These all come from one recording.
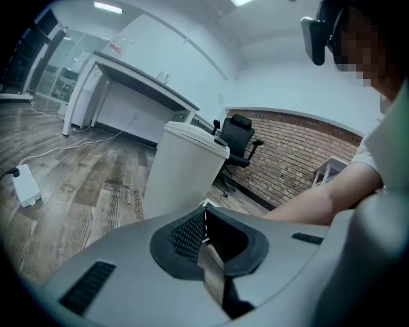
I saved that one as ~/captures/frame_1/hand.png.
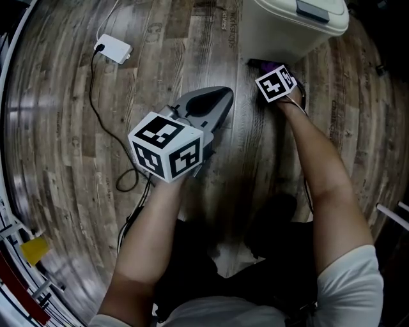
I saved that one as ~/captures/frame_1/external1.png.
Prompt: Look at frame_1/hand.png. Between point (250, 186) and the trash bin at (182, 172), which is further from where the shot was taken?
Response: point (250, 186)

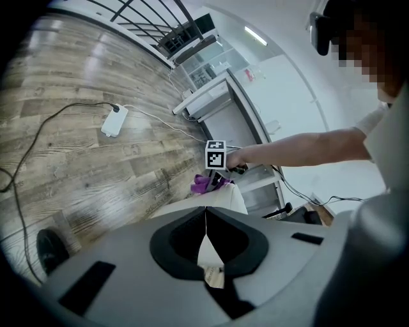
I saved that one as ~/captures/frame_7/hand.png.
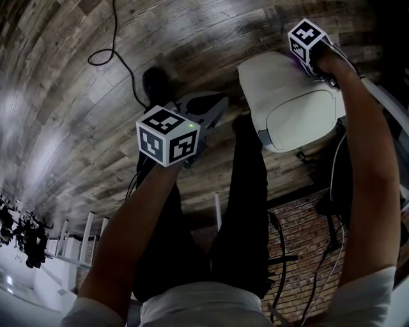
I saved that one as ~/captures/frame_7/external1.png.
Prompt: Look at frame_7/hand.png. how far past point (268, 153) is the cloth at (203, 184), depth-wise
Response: 0.130 m

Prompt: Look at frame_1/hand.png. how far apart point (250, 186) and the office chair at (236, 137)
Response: 0.777 m

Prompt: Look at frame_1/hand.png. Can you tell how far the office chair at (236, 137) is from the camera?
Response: 1.410 m

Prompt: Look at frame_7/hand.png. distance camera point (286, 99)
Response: 1.125 m

